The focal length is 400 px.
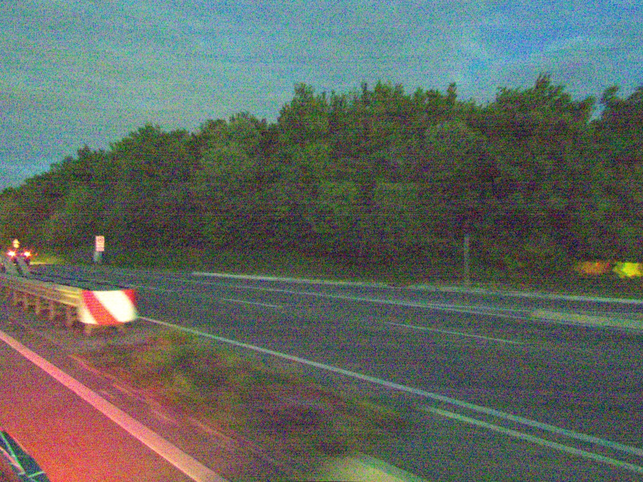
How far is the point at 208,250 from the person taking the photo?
36.4 m

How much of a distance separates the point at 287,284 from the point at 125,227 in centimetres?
3230

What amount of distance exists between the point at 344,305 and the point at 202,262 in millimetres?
24496

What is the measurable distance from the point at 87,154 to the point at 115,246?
40644 millimetres

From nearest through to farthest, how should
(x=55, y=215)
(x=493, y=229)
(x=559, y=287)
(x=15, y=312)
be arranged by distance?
(x=15, y=312), (x=559, y=287), (x=493, y=229), (x=55, y=215)

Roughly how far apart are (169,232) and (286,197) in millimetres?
17518

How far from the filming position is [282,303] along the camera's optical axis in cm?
1127

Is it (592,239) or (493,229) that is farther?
(493,229)

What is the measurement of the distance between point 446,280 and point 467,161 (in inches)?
375

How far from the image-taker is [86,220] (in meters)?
54.3

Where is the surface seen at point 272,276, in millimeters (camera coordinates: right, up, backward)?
(-2989, -2072, -24367)

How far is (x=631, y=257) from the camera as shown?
817 inches

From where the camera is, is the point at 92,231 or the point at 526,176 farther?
the point at 92,231

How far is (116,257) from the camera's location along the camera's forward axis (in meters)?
44.0

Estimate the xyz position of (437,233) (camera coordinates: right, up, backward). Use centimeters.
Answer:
(710, 42, -2446)

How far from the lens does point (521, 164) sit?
21.9 metres

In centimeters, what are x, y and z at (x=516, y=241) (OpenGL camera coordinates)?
(1128, -4, -2316)

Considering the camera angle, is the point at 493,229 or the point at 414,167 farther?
the point at 414,167

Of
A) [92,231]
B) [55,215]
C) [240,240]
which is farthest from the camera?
[55,215]

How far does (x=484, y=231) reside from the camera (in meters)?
23.6

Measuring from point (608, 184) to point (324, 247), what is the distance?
54.3ft

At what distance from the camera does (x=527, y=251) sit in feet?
70.5

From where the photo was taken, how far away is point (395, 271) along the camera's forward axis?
23762mm
